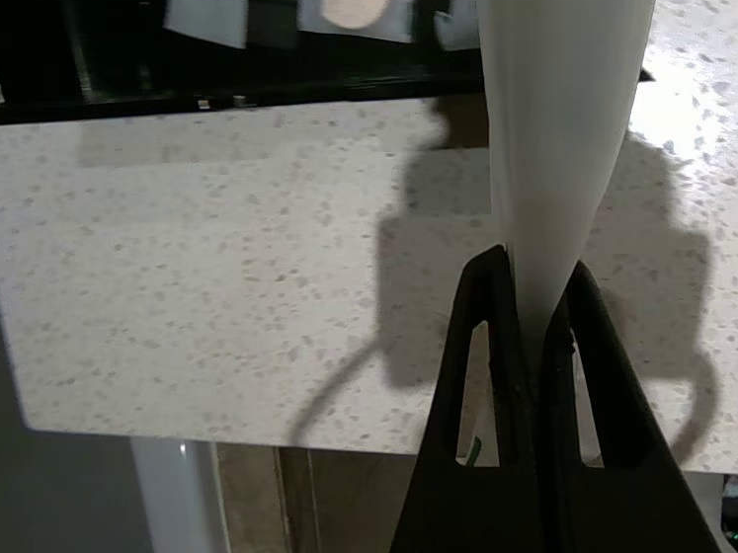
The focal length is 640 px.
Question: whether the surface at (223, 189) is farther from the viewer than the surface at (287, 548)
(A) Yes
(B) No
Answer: B

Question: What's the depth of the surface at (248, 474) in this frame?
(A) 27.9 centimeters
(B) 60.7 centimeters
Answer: B

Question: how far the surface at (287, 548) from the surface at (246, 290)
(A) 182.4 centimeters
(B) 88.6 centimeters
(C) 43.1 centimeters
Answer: C

